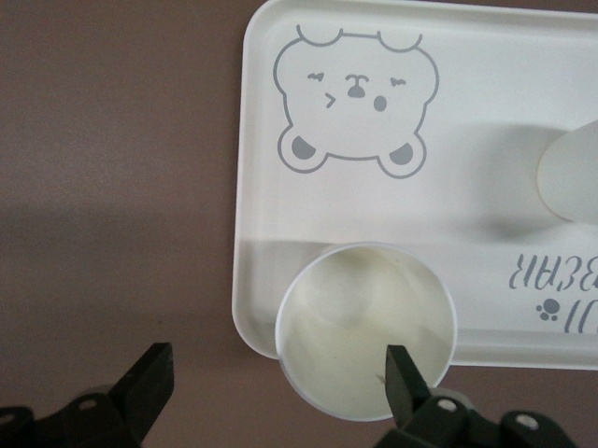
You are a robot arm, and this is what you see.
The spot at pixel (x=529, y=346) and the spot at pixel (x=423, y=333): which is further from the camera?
spot at pixel (x=529, y=346)

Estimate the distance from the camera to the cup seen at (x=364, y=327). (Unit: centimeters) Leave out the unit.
23.3

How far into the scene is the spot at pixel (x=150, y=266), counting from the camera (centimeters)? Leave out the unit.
23.1

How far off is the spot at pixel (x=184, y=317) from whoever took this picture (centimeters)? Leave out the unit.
23.4

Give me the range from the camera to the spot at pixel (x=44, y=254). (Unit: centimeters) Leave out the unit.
22.8

